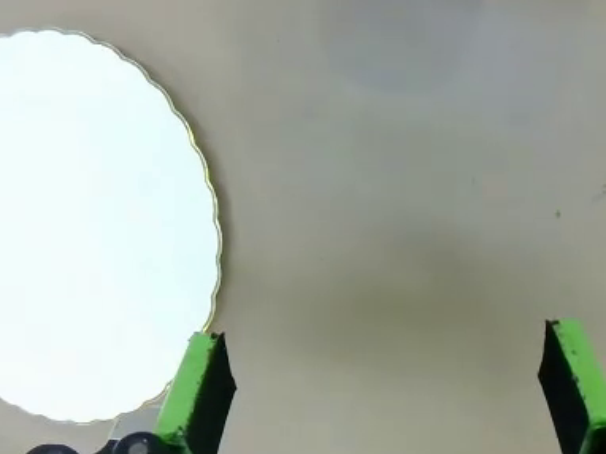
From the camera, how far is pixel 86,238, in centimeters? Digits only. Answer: 29.8
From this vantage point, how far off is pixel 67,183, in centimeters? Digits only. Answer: 29.5
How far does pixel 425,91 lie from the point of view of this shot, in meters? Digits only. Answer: 0.269
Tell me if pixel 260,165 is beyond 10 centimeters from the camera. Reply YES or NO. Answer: YES
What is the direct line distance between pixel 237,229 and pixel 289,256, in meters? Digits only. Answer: 0.030
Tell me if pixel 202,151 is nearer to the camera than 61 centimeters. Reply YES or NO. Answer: YES
